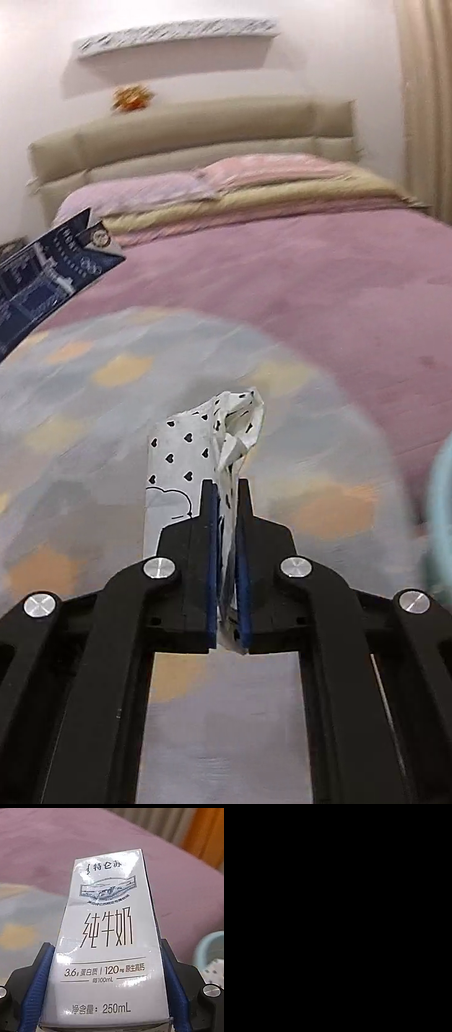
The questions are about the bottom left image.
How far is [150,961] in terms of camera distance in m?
0.105

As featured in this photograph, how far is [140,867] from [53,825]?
1.211 meters

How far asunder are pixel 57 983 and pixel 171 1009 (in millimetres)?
52

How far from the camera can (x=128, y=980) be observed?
3.88 inches

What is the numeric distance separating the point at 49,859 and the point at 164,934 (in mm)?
529

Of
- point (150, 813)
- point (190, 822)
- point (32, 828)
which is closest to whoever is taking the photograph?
point (32, 828)

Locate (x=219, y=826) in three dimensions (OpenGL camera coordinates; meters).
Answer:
(0.878, 0.728, -1.645)

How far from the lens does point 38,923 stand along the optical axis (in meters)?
0.340

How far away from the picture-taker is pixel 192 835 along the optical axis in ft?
6.118

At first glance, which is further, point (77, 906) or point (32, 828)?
point (32, 828)

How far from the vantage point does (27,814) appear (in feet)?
4.129

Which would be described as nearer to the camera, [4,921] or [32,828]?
[4,921]

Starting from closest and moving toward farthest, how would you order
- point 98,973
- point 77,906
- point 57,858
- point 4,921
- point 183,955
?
point 98,973 < point 77,906 < point 4,921 < point 183,955 < point 57,858

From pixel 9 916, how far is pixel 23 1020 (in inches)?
11.42

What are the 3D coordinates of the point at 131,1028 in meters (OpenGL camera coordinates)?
(0.008, -0.044, -0.087)

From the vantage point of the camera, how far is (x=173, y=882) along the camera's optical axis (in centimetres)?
102.8

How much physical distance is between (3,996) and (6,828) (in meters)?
1.178

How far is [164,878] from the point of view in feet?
3.358

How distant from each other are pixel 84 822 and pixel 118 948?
4.623 feet

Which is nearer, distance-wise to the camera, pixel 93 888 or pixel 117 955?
pixel 117 955

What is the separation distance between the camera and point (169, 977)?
96 millimetres

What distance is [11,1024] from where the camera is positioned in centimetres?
6.8

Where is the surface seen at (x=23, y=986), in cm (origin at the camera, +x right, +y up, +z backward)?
(-3.4, -2.7, -8.5)
